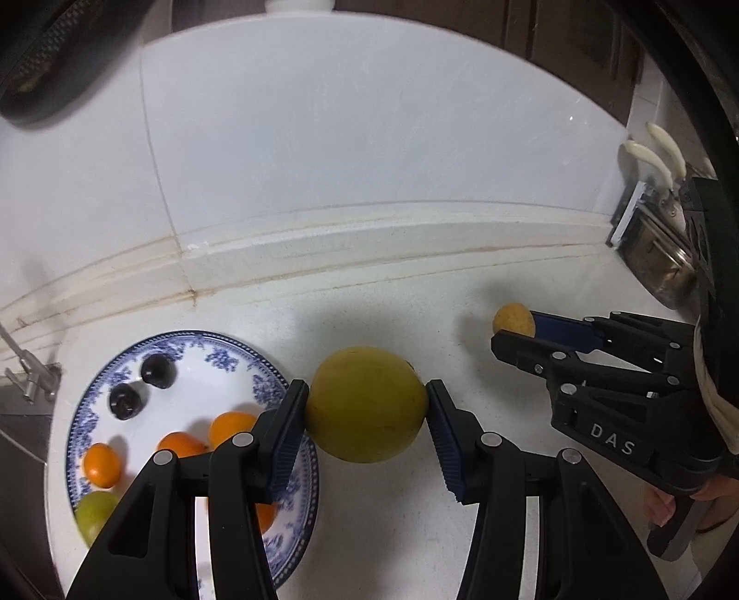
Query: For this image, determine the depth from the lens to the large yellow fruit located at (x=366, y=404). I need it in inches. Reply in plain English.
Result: Looks like 3.6 inches.
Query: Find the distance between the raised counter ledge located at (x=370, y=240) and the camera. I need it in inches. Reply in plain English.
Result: Its depth is about 10.9 inches.
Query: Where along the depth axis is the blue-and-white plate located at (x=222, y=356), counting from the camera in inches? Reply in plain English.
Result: Looks like 7.6 inches.
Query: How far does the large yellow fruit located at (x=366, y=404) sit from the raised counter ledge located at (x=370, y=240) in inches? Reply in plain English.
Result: 8.3 inches or so.
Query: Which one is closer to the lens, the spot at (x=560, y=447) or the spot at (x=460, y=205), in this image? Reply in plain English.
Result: The spot at (x=560, y=447) sits closer.
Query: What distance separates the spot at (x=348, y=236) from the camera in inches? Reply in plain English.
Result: Maybe 10.4 inches.
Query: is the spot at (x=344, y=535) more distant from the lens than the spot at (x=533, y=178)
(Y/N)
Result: N
